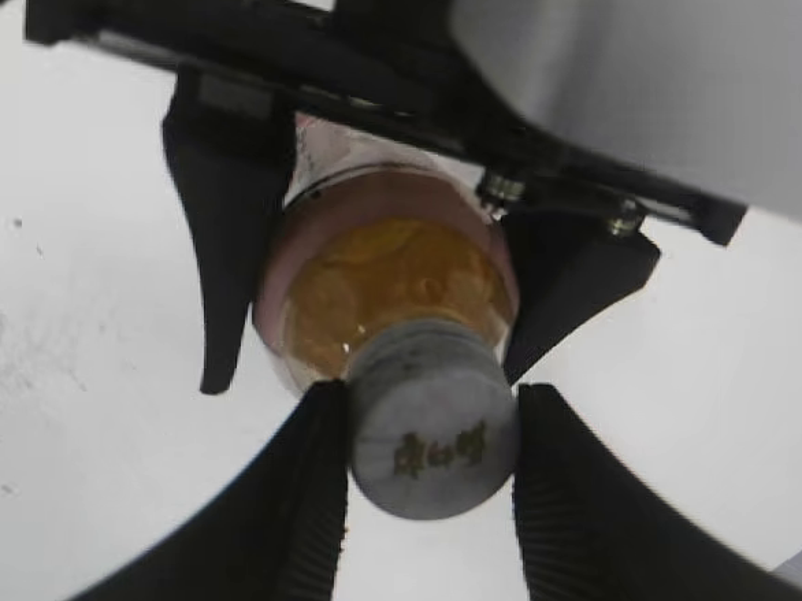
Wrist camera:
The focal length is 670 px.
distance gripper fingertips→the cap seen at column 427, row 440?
1.0 inches

